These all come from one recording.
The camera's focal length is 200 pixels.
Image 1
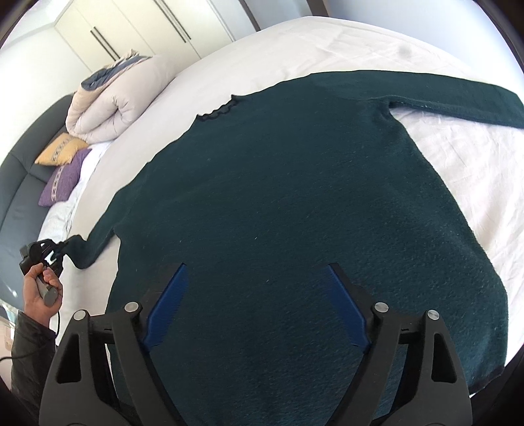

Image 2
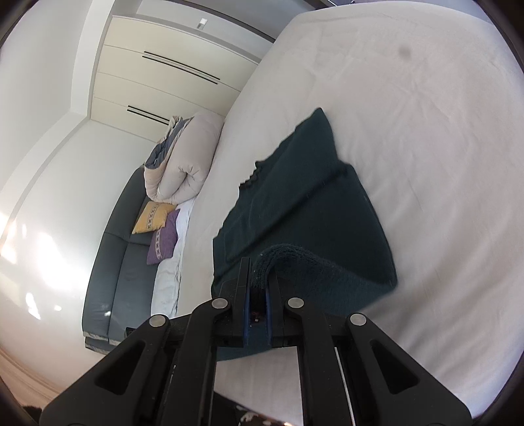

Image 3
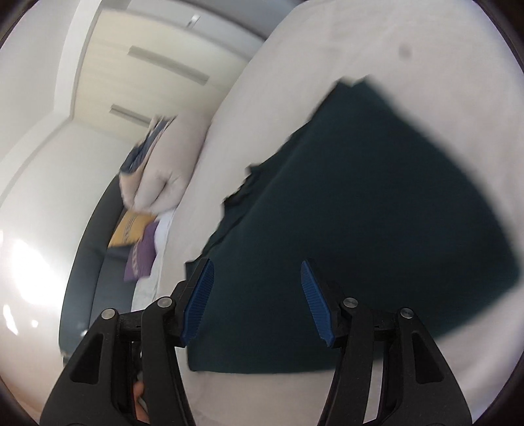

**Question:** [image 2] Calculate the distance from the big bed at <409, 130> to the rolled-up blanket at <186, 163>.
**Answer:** about 1492 millimeters

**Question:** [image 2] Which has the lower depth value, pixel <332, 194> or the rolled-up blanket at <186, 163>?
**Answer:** pixel <332, 194>

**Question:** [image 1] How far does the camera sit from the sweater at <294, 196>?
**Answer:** about 250 millimeters

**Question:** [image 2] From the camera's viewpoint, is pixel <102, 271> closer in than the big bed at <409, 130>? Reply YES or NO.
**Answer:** NO

